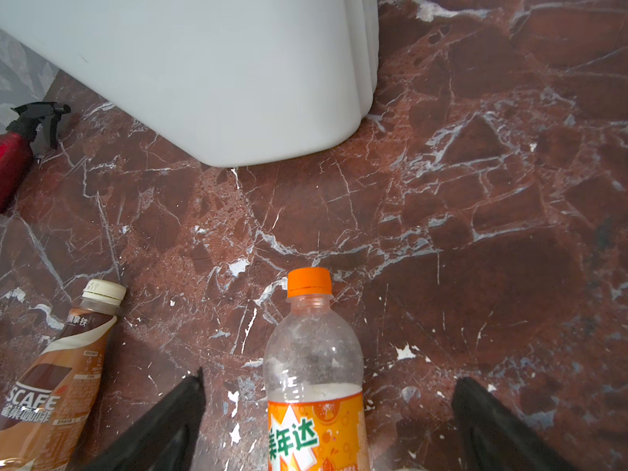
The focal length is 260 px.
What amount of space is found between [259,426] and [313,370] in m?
0.099

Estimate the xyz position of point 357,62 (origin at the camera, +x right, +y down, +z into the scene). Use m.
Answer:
(0.030, -0.109, 0.179)

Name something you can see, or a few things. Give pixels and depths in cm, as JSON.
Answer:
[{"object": "orange-capped bottle", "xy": [316, 366], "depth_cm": 14.2}]

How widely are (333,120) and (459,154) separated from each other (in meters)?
0.101

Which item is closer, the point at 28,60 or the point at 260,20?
the point at 260,20

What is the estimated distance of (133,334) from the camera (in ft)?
0.888

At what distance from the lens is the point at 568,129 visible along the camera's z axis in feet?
0.591

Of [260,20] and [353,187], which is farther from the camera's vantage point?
[353,187]

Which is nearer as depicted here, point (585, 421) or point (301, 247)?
point (585, 421)

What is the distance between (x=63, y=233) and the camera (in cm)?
36.7

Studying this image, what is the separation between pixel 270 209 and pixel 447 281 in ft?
0.531

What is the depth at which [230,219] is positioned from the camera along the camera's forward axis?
0.268 meters

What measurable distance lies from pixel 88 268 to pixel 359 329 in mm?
330

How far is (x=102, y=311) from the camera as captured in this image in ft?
0.857

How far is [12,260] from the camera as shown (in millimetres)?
393

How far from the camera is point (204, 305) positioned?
0.250m

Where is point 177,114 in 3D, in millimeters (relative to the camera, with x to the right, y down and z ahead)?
(-97, -81, 195)

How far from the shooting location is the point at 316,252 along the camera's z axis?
0.224m
